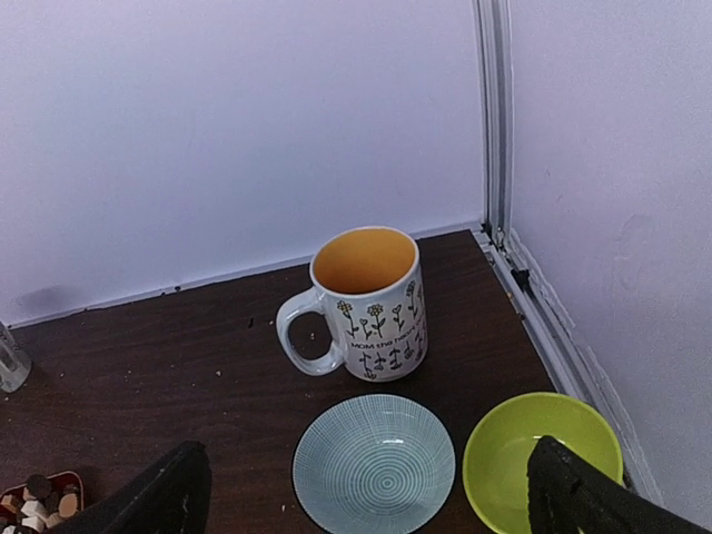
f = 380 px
Left/right offset of the patterned mug at pixel (x=374, y=325) with respect to the end effector (m)? Just the number. Count left as positive.
-0.007
